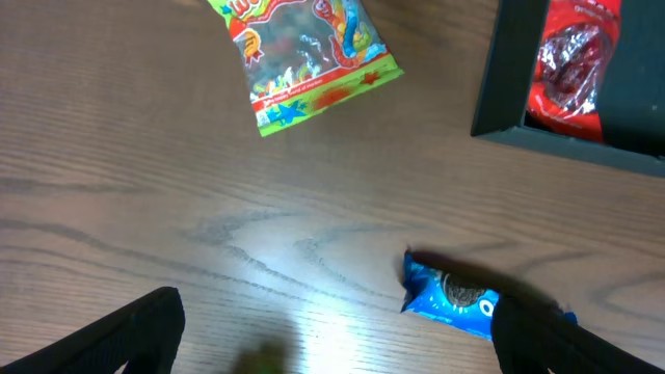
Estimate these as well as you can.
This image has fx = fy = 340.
Along the camera's viewing axis, the point at x=353, y=337 is 34.1 cm out.
Along the camera's viewing axis, the point at x=327, y=52 is 29.4 cm out.
Along the camera's viewing axis, the point at x=278, y=126 is 31.2 cm out.
Along the camera's viewing axis, the point at x=449, y=241 is 33.8 cm out.
